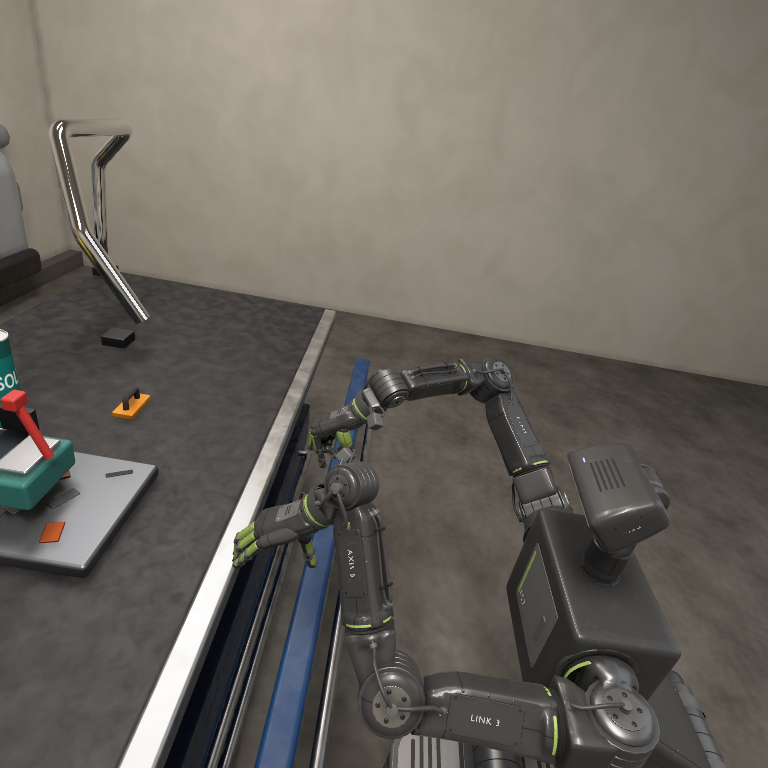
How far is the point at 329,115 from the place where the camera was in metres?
3.629

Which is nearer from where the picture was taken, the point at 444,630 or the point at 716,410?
the point at 444,630

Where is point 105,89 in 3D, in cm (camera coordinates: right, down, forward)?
(-199.9, -211.3, 363.7)

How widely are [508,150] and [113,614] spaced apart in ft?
12.349

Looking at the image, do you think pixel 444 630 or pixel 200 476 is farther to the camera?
pixel 444 630

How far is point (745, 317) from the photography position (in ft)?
13.653

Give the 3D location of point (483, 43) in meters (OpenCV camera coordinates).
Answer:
(0.661, -2.261, 3.365)

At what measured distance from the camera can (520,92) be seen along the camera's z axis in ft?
11.444

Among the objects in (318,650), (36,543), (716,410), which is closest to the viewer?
(36,543)

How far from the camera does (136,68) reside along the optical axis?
11.682ft

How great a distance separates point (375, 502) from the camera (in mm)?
2391

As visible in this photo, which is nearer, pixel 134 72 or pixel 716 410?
pixel 134 72

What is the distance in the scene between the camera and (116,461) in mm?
1073

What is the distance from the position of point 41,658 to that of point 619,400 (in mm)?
3751

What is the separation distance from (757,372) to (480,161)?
3.033 meters

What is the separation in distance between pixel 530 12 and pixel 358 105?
4.083 feet

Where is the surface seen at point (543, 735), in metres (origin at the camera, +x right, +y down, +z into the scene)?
(0.214, 0.471, 0.679)

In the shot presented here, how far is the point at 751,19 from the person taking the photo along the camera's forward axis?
3.217 metres

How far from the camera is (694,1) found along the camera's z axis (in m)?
3.191

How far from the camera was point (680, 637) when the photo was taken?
2.011m

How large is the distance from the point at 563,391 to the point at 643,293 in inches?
46.77

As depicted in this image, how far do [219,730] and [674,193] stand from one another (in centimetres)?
422.5

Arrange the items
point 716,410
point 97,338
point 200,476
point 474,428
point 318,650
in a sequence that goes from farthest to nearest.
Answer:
point 716,410, point 474,428, point 318,650, point 97,338, point 200,476
